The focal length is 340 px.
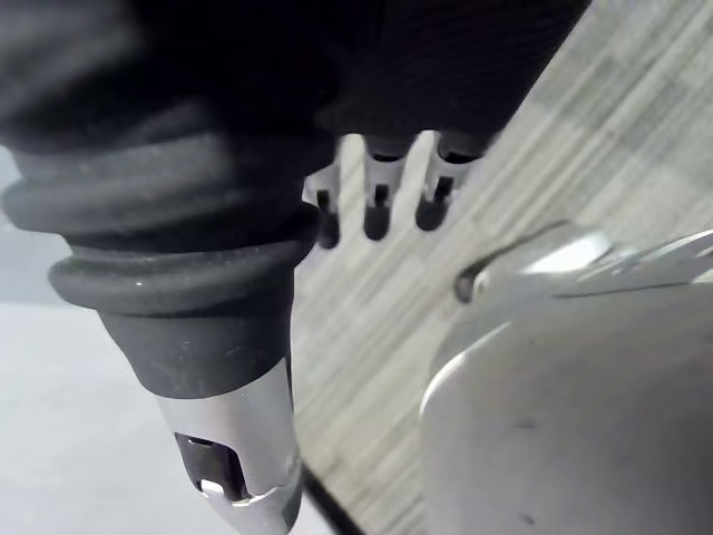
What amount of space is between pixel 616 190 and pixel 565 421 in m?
0.465

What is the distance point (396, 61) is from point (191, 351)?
0.217 ft

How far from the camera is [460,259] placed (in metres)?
0.564

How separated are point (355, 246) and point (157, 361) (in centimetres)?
59.4

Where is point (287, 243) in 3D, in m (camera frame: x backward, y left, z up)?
(-0.062, 0.011, 0.007)

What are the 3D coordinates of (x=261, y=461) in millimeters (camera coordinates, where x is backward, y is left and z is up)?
(-81, 20, -43)

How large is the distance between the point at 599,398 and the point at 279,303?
178mm

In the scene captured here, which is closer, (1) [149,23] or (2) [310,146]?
(1) [149,23]

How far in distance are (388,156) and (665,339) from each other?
16.1 cm

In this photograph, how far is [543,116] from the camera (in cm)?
53.1

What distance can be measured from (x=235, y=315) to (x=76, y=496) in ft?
1.682

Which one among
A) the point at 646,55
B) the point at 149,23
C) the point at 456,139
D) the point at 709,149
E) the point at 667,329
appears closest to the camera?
the point at 149,23

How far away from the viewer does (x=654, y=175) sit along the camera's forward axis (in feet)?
1.528

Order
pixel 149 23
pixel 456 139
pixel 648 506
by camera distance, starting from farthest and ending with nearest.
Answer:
pixel 648 506 > pixel 456 139 > pixel 149 23

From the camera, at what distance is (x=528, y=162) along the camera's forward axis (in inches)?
21.03

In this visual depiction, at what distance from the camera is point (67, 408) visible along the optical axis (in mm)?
473

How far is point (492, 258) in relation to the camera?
21.37 inches

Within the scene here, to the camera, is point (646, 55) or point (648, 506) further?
point (646, 55)

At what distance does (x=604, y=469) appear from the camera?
15.5 cm

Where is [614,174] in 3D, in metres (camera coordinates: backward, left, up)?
(-0.486, -0.386, 0.156)

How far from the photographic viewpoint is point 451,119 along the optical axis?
8.9cm

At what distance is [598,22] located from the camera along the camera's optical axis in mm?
510

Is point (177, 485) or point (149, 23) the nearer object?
point (149, 23)
